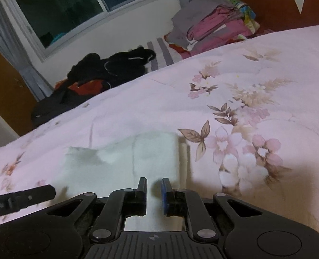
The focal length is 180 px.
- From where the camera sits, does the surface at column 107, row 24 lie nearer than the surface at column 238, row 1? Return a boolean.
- false
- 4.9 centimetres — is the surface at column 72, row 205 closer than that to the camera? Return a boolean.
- false
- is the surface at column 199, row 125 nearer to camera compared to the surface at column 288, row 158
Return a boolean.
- false
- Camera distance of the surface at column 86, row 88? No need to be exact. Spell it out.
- one hundred nine centimetres
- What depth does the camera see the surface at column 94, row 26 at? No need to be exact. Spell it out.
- one hundred fifty centimetres
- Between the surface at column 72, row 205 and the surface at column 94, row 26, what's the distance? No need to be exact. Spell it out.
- one hundred ninety centimetres
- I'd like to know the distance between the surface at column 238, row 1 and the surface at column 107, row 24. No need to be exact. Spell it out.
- one hundred twenty-three centimetres
